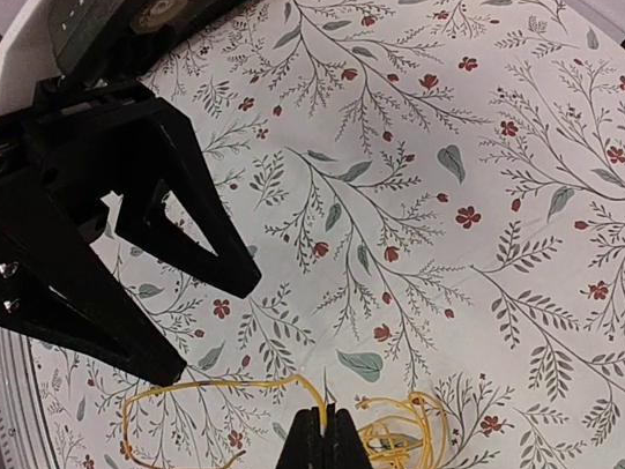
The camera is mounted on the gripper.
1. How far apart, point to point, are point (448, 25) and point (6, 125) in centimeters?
About 35.7 cm apart.
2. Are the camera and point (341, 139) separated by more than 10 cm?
Yes.
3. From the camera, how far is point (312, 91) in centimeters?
Around 34.7 cm.
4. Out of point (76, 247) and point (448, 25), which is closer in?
It's point (76, 247).
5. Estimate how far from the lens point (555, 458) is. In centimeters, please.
I'd estimate 19.0 cm.
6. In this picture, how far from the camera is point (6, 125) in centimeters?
Somewhere near 9.6 cm.
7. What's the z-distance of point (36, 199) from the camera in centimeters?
9.1 cm.
